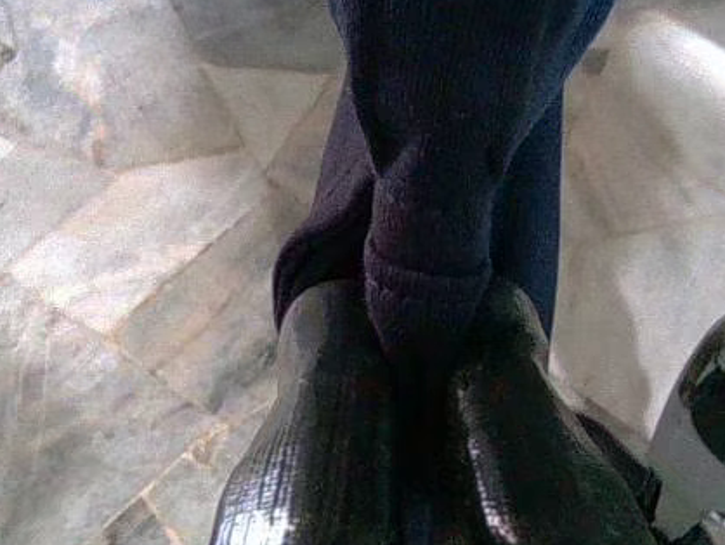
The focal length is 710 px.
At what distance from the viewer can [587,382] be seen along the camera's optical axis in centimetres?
80.2

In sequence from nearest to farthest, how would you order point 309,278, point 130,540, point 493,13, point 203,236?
point 493,13 < point 309,278 < point 130,540 < point 203,236

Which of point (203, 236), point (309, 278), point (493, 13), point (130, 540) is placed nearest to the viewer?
point (493, 13)

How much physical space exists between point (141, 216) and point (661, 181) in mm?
670

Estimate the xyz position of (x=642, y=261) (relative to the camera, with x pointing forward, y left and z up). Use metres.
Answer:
(0.872, -0.347, 0.014)

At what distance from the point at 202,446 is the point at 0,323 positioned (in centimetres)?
28.0

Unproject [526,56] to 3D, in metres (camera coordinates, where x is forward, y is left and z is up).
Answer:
(0.064, -0.015, 0.019)

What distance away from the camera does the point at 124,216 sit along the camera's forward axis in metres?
0.861

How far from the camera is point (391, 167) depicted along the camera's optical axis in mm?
69

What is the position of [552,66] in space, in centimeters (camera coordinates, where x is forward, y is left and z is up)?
(6.7, -1.8, 1.9)

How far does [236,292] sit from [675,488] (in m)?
0.504

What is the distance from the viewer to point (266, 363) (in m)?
0.790

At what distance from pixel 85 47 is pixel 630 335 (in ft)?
2.647

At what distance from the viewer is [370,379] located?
70 mm

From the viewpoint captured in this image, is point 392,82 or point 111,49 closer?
point 392,82

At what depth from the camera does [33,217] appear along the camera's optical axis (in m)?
0.857

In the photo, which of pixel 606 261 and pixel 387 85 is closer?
pixel 387 85

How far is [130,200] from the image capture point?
2.857ft

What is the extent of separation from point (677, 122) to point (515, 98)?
1.012m

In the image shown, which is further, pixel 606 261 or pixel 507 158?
pixel 606 261

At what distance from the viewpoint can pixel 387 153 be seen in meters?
0.069

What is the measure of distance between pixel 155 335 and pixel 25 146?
323 millimetres

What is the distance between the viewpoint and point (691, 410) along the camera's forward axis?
1.436 feet
